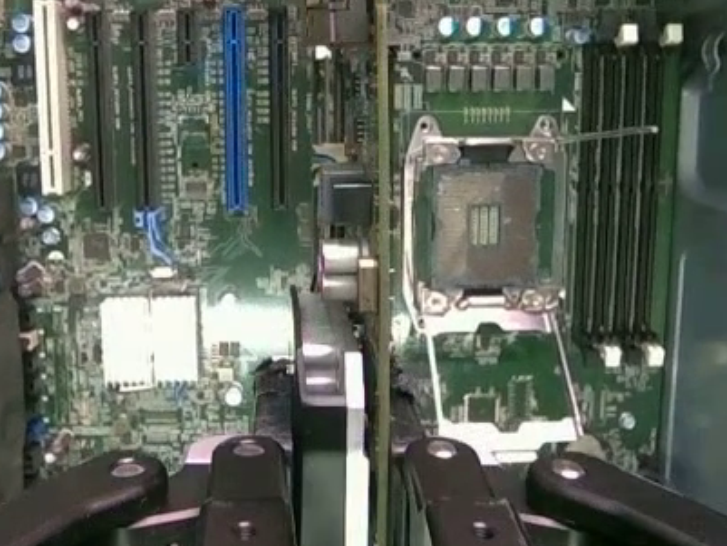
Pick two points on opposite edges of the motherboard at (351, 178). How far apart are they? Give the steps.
Actual size ≈ 30.7 cm
Edge pixels: (13, 182), (672, 176)
Size in the image = √((672 - 13)² + (182 - 176)²) = 659 px
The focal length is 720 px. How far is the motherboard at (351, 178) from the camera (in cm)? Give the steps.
Depth = focal length · actual size / size in the image = 720 · 30.7 / 659 = 33.5 cm
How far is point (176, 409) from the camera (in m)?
0.345
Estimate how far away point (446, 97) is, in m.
0.329
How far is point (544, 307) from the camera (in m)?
0.338
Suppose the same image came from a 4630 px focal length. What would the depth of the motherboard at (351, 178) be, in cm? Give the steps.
Depth = focal length · actual size / size in the image = 4630 · 30.7 / 659 = 215.7 cm
